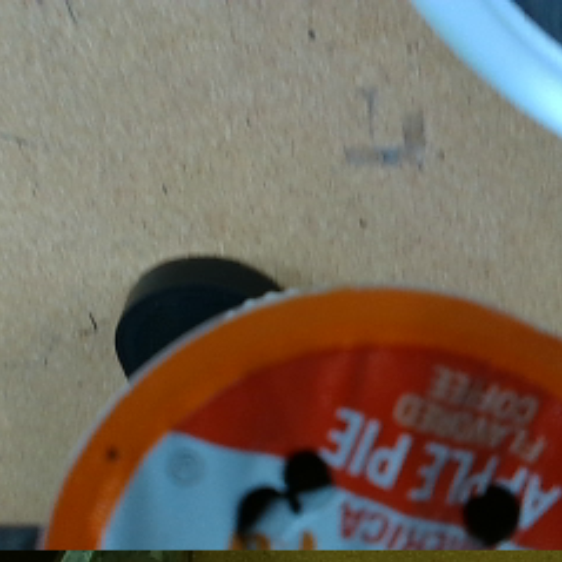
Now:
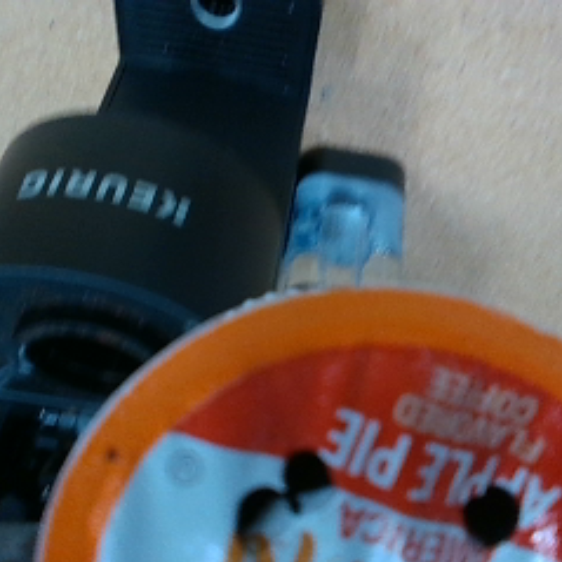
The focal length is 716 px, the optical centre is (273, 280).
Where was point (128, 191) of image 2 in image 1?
out of view
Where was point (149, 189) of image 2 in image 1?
out of view
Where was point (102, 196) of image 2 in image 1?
out of view
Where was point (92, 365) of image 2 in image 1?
out of view
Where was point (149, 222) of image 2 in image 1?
out of view
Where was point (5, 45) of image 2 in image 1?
[46, 406]
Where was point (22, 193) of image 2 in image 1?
out of view
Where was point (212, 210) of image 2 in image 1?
out of view
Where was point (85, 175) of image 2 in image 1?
out of view
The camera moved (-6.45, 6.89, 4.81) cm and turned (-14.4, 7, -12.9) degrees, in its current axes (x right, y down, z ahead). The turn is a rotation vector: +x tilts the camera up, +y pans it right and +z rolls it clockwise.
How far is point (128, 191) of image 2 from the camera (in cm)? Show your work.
In image 1: out of view, so can't triangulate
Depth by eye ≈ 23.8 cm
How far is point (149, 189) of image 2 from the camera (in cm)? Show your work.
In image 1: out of view, so can't triangulate
Depth by eye ≈ 24.1 cm
